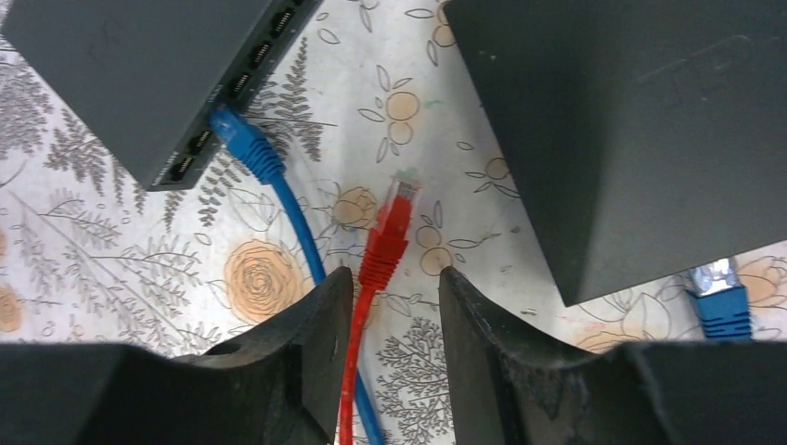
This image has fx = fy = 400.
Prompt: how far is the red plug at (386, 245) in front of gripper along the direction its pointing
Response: 0.7 cm.

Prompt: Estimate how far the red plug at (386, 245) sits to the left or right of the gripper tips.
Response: Left by 0.3 cm.

